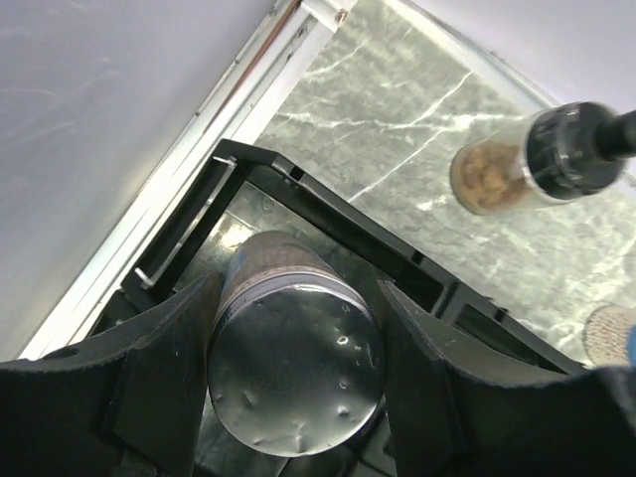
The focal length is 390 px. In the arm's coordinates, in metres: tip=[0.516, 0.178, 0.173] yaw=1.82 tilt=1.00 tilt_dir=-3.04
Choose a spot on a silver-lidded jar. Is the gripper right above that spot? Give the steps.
Silver-lidded jar: at (296, 352)
Spot straight below the gripper: (301, 287)
Gap right in the picture ≈ -0.008 m
Gap up in the picture ≈ -0.018 m
Picture right, in the arm's axes = (cos(yaw), sin(yaw)) = (cos(1.82), sin(1.82)) = (-0.247, 0.969)
Picture up, in the arm's axes = (-sin(yaw), cos(yaw)) = (-0.969, -0.247)
Move = gap right · picture right + gap up · picture up = -0.008 · (-0.247, 0.969) + (-0.018) · (-0.969, -0.247) = (0.019, -0.003) m
Goal = tip + move = (0.516, 0.178) + (0.019, -0.003) = (0.535, 0.175) m
Distance to move = √(0.019² + (-0.003)²) = 0.019 m
Lined up (within 0.02 m)? 0.019 < 0.02, so yes
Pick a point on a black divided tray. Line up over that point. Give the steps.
Black divided tray: at (431, 287)
Spot straight below the gripper: (301, 287)
Gap right in the picture ≈ 0.098 m
Gap up in the picture ≈ 0.000 m
Picture right, in the arm's axes = (cos(yaw), sin(yaw)) = (cos(1.82), sin(1.82)) = (-0.247, 0.969)
Picture up, in the arm's axes = (-sin(yaw), cos(yaw)) = (-0.969, -0.247)
Move = gap right · picture right + gap up · picture up = 0.098 · (-0.247, 0.969) + 0.000 · (-0.969, -0.247) = (-0.024, 0.095) m
Goal = tip + move = (0.516, 0.178) + (-0.024, 0.095) = (0.492, 0.273) m
Distance to move = √((-0.024)² + 0.095²) = 0.098 m
Lined up already (within 0.02 m)? 0.098 ≥ 0.02, so no
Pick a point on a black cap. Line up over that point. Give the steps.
Black cap: at (579, 143)
Spot straight below the gripper: (301, 287)
Gap right in the picture ≈ 0.169 m
Gap up in the picture ≈ 0.085 m
Picture right, in the arm's axes = (cos(yaw), sin(yaw)) = (cos(1.82), sin(1.82)) = (-0.247, 0.969)
Picture up, in the arm's axes = (-sin(yaw), cos(yaw)) = (-0.969, -0.247)
Move = gap right · picture right + gap up · picture up = 0.169 · (-0.247, 0.969) + 0.085 · (-0.969, -0.247) = (-0.124, 0.143) m
Goal = tip + move = (0.516, 0.178) + (-0.124, 0.143) = (0.392, 0.321) m
Distance to move = √((-0.124)² + 0.143²) = 0.189 m
Lined up already (within 0.02 m)? 0.189 ≥ 0.02, so no
